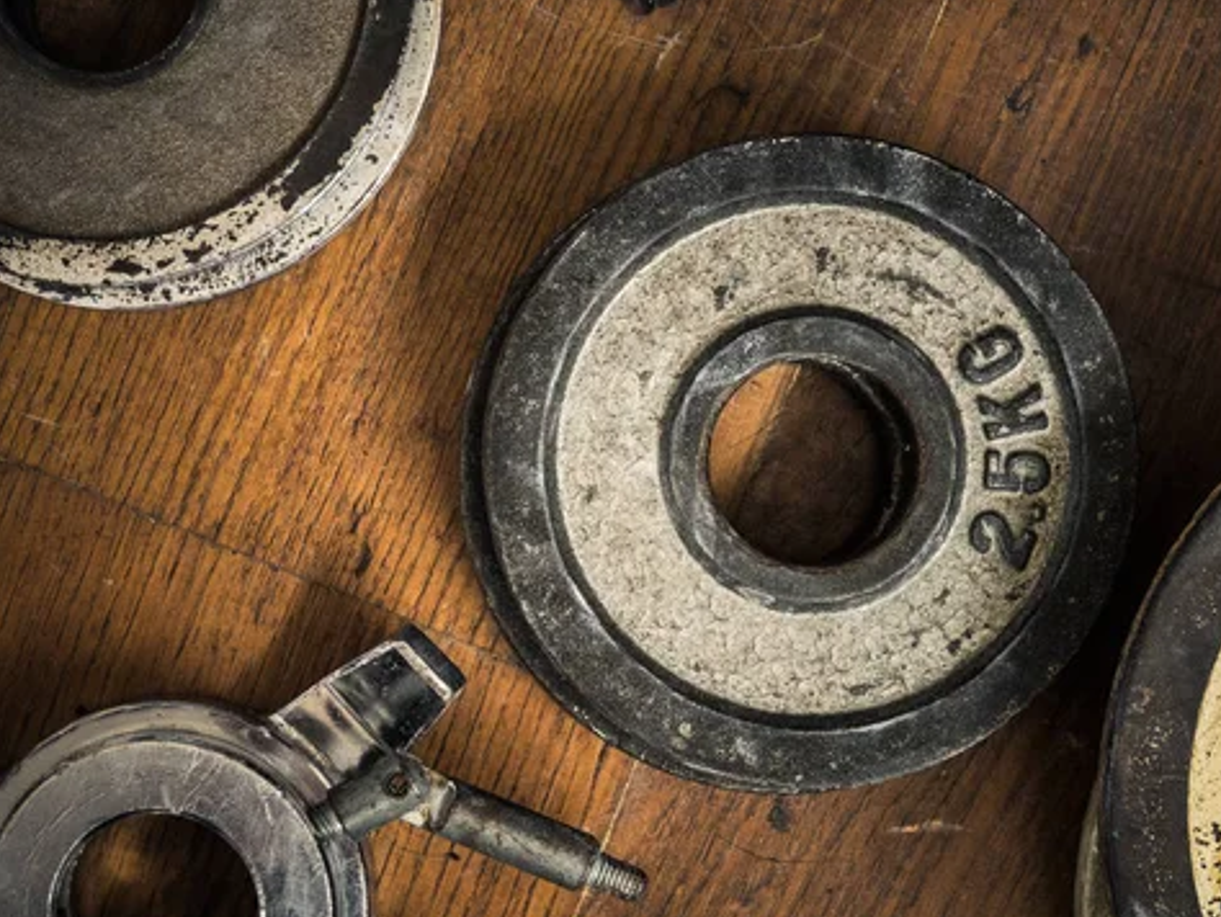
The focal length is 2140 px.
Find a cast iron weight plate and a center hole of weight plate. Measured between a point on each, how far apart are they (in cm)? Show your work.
Cast iron weight plate: at (681, 565), depth: about 51.4 cm
Center hole of weight plate: at (810, 464), depth: about 54.3 cm
Gap across the image: about 4.1 cm
Depth gap = 54.3 - 51.4 = 2.9 cm
Total distance = sqrt(gap across the image^2 + depth gap^2) = sqrt(4.1^2 + 2.9^2) = 5.0 cm
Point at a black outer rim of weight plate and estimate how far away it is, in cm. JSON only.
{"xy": [1026, 637], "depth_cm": 51.4}
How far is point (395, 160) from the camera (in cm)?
53.8
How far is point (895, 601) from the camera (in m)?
0.514
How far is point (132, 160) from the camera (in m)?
0.531
